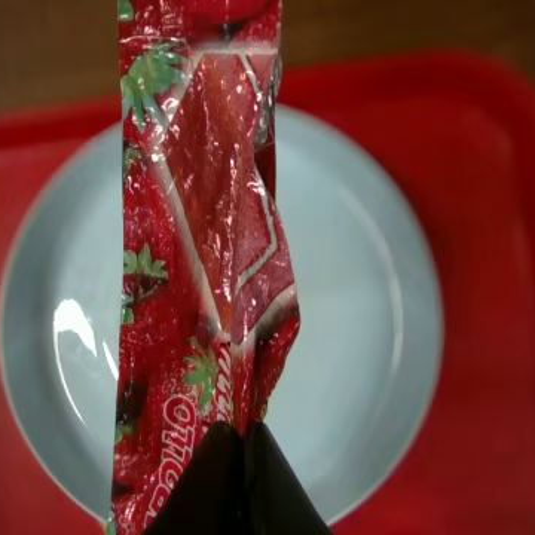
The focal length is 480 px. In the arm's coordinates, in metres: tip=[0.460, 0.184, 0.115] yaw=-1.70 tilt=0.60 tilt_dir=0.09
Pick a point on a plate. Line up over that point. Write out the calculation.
Plate: pixel (349, 403)
Where the gripper would land: (276, 389)
Gap right in the picture ≈ 0.030 m
Gap up in the picture ≈ -0.004 m
Picture right, in the arm's axes = (cos(yaw), sin(yaw)) = (cos(-1.70), sin(-1.70)) = (-0.129, -0.992)
Picture up, in the arm's axes = (-sin(yaw), cos(yaw)) = (0.992, -0.129)
Move = gap right × picture right + gap up × picture up = 0.030 × (-0.129, -0.992) + (-0.004) × (0.992, -0.129) = (-0.008, -0.029) m
Target = tip + move = (0.460, 0.184) + (-0.008, -0.029) = (0.452, 0.155) m
Distance to move = √((-0.008)² + (-0.029)²) = 0.030 m
Lined up already (within 0.02 m)? 0.030 ≥ 0.02, so no
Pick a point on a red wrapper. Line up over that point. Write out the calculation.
Red wrapper: pixel (210, 306)
Where the gripper would land: (276, 389)
Gap right in the picture ≈ -0.006 m
Gap up in the picture ≈ 0.028 m
Picture right, in the arm's axes = (cos(yaw), sin(yaw)) = (cos(-1.70), sin(-1.70)) = (-0.129, -0.992)
Picture up, in the arm's axes = (-sin(yaw), cos(yaw)) = (0.992, -0.129)
Move = gap right × picture right + gap up × picture up = -0.006 × (-0.129, -0.992) + 0.028 × (0.992, -0.129) = (0.029, 0.002) m
Target = tip + move = (0.460, 0.184) + (0.029, 0.002) = (0.489, 0.186) m
Distance to move = √(0.029² + 0.002²) = 0.029 m
Lined up already (within 0.02 m)? 0.029 ≥ 0.02, so no
